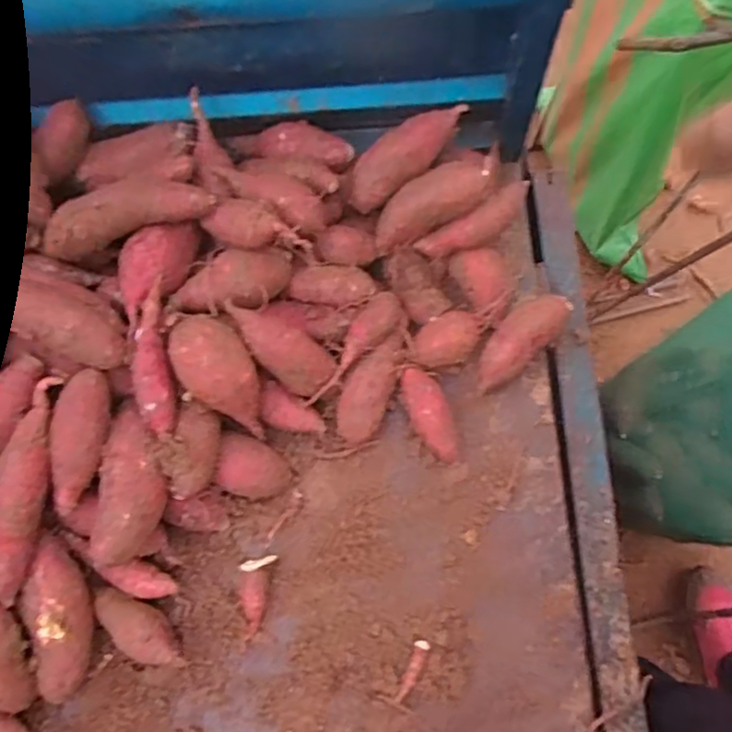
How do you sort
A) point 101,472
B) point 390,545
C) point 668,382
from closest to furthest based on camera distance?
point 101,472, point 390,545, point 668,382

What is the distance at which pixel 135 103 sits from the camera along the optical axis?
2.048 ft

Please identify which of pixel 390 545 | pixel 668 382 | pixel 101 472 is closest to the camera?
pixel 101 472

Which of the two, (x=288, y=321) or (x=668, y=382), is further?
(x=668, y=382)

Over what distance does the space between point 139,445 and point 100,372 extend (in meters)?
0.069

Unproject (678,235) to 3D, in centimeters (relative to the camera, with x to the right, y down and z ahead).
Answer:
(61.2, -25.5, 128.8)

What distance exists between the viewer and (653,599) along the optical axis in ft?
3.644

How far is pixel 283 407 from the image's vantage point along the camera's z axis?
0.603 meters

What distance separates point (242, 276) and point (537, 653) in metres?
0.414

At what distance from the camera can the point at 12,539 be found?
20.77 inches

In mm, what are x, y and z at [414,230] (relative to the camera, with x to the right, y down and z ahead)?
(45, -125, 609)

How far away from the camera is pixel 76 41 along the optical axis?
21.42 inches

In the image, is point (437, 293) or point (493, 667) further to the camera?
point (437, 293)

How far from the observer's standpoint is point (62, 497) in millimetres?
550

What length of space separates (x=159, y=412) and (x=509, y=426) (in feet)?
1.050

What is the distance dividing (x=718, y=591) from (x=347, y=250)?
0.923 meters

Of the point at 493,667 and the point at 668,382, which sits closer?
the point at 493,667

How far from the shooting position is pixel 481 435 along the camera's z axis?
0.628 meters

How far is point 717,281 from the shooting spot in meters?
1.272

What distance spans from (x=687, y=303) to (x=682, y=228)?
5.86 inches

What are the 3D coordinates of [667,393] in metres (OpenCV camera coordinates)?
(0.423, 0.038, 0.922)

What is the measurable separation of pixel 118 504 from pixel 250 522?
123 millimetres

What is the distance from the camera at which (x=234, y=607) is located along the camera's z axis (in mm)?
591
